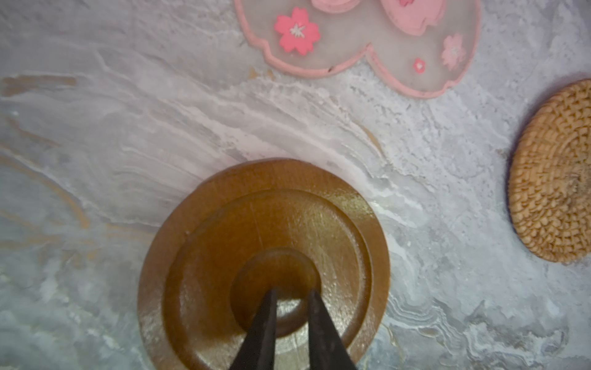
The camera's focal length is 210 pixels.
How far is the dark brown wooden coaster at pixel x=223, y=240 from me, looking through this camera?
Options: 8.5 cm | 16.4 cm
8.5 cm
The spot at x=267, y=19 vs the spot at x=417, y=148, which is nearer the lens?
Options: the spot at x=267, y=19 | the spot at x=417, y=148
the spot at x=267, y=19
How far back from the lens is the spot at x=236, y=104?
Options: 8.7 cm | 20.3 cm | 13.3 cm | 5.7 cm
8.7 cm
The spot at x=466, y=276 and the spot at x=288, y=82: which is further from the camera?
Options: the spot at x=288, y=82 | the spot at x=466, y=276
the spot at x=466, y=276
